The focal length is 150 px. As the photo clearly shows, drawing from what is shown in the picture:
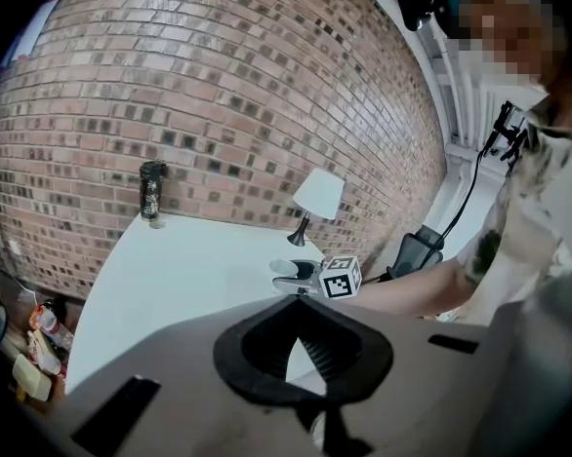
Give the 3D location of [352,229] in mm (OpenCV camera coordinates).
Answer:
(542, 8, 1126)

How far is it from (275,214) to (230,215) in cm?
21.9

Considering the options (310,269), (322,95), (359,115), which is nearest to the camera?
(310,269)

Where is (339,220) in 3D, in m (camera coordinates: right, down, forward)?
(0.370, -0.055, 0.985)

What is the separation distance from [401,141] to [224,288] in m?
1.438

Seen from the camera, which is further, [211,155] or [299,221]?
[299,221]

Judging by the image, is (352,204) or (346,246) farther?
(346,246)

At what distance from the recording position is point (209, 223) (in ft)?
1.908

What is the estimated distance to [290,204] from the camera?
2.444 ft

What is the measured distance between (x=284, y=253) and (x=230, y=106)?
60.4 cm

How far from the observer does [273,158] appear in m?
0.590

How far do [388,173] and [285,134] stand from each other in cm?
90.7

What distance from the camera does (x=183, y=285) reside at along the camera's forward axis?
0.307 m

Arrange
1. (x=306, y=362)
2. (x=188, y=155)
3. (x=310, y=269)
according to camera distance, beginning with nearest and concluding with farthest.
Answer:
(x=306, y=362)
(x=310, y=269)
(x=188, y=155)

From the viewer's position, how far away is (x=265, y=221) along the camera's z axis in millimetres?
734

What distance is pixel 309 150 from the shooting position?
0.633 m

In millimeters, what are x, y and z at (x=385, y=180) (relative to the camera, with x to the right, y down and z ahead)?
(783, -383, 996)

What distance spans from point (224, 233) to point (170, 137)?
0.409 meters

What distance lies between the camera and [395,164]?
3.138 feet

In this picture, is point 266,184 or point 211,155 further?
point 266,184

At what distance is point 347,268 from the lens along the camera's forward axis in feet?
0.890

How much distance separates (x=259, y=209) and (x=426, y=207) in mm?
2835

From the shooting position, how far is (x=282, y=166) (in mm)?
623
